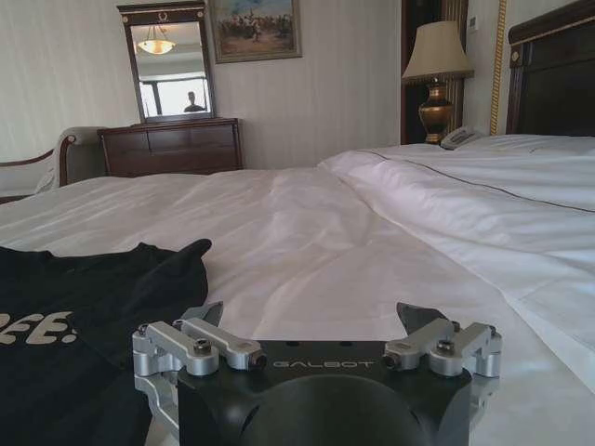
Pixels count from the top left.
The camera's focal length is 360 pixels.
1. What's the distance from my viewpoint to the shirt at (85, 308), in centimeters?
44.0
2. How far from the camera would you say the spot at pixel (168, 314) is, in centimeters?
41.3
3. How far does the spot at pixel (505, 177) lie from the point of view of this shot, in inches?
26.2
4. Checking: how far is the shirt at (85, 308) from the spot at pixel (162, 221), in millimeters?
403
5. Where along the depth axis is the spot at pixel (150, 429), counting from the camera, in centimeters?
27.5
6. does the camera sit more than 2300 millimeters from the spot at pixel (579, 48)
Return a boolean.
False
